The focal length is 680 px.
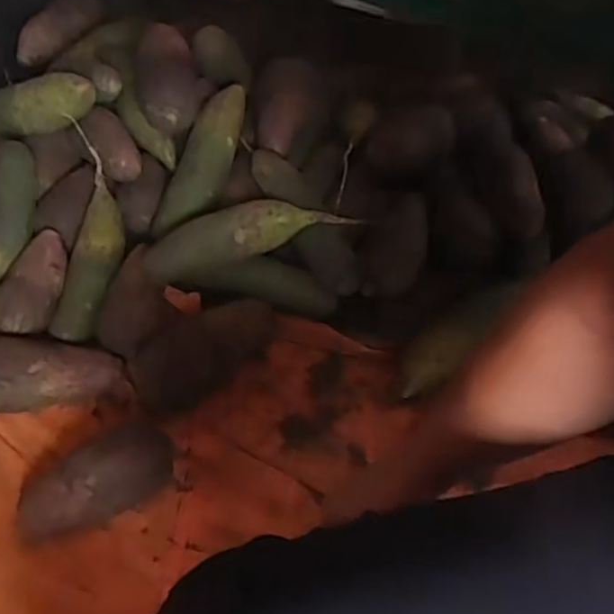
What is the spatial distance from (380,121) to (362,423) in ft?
1.164

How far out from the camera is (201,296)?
798mm

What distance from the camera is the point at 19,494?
0.678 m

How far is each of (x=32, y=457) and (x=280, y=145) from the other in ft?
1.467

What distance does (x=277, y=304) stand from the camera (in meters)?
0.780

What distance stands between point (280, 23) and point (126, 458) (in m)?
0.843

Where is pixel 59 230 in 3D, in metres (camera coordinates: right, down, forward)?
(-0.288, -0.089, 0.786)

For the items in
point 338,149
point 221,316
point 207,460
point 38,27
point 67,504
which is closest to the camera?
point 67,504

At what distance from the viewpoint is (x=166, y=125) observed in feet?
2.566

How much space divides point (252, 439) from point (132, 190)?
1.066ft

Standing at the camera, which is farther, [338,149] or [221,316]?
[338,149]

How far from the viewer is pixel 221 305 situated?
0.774 meters

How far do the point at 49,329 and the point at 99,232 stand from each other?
0.122 m

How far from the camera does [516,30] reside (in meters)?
0.430

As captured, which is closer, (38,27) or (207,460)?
(207,460)

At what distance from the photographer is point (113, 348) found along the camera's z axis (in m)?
0.755

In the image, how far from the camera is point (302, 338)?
0.786 metres

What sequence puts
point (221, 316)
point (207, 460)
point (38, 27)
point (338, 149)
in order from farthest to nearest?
point (38, 27), point (338, 149), point (221, 316), point (207, 460)

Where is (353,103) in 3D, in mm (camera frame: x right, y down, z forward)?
(59, -262, 889)

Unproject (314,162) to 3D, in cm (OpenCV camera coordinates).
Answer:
(0.9, -18.0, 85.8)

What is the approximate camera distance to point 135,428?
64.3cm

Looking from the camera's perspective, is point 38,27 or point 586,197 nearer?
point 586,197

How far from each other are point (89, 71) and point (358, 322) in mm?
437
